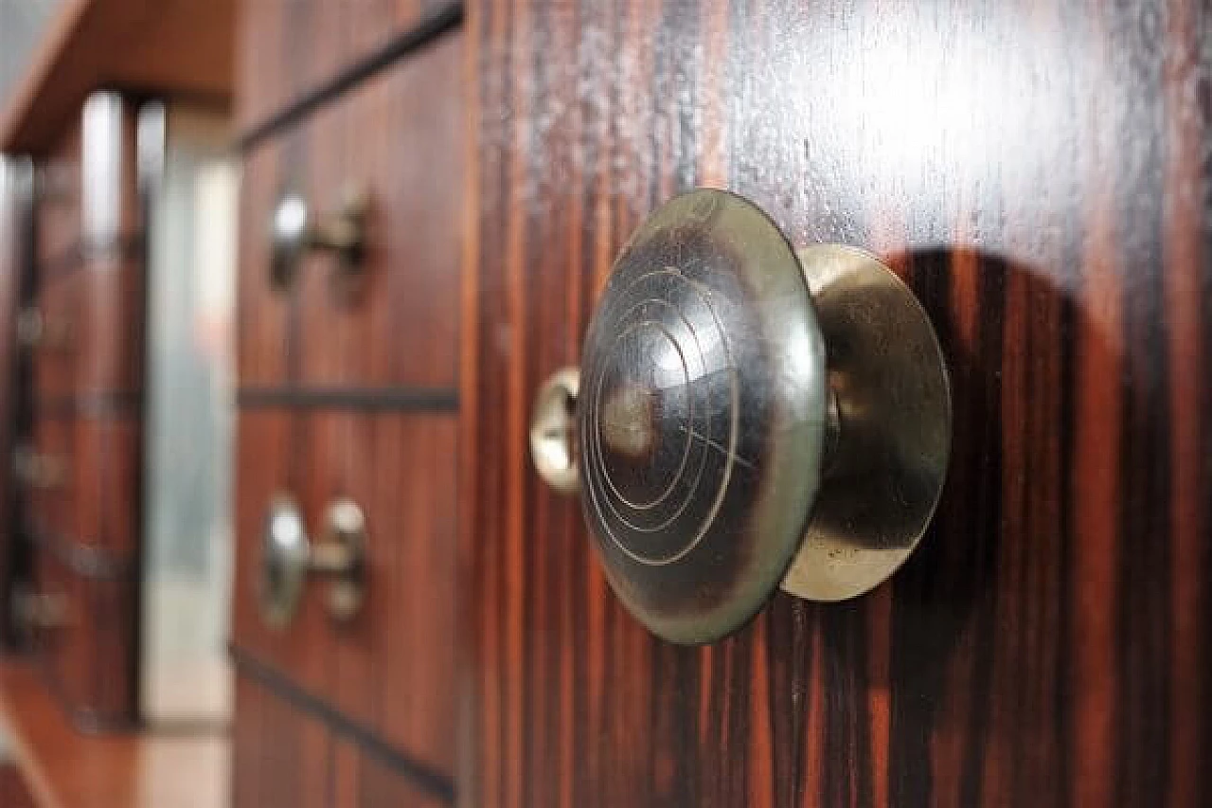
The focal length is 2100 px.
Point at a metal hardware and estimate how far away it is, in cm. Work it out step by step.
Position in the image: (749, 419)
Endpoints: (735, 630), (760, 211)
Size in the image = sqrt((760 - 735)^2 + (630 - 211)^2) = 420 px
Real size ≈ 4.2 cm
Depth = focal length * real size / size in the image = 2100 * 4.2 / 420 = 21.0 cm
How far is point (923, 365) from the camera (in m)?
0.21
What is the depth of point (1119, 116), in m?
0.20
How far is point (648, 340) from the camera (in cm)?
21.1
